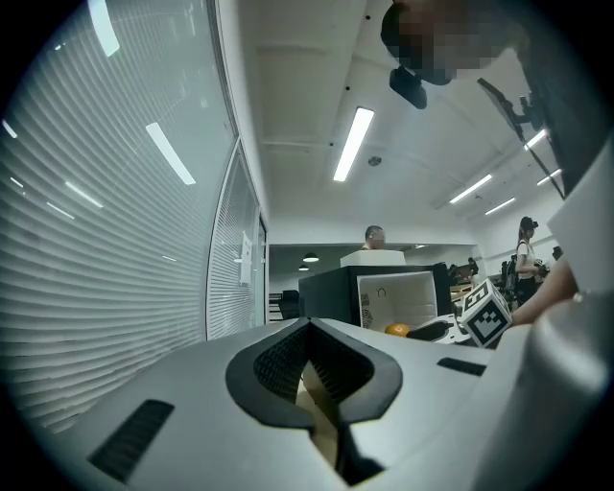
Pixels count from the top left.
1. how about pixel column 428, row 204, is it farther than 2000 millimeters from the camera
Yes
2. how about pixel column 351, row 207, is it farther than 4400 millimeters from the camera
No
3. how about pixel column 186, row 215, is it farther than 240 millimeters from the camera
Yes
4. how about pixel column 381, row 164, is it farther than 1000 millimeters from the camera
Yes
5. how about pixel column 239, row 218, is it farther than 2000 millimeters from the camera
No
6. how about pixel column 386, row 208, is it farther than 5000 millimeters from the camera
No
